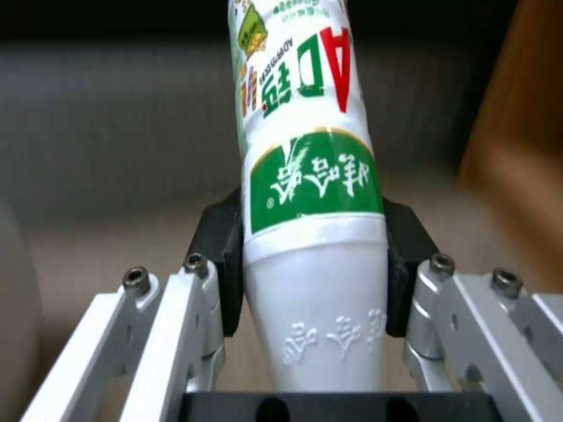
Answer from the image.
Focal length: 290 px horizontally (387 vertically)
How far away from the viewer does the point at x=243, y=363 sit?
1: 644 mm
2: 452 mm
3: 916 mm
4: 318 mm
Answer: 4
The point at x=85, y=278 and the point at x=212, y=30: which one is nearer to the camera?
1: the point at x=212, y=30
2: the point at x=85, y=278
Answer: 1
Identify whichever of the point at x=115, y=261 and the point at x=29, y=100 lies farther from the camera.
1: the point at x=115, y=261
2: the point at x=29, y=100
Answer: 1
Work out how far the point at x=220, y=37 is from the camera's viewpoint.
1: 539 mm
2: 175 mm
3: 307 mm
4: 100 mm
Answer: 3
